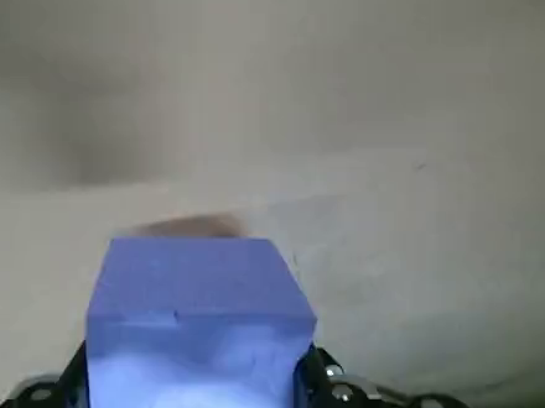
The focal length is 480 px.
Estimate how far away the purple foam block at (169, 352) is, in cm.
12.6
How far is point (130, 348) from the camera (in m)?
0.12
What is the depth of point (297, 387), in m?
0.12
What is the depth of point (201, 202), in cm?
29.5
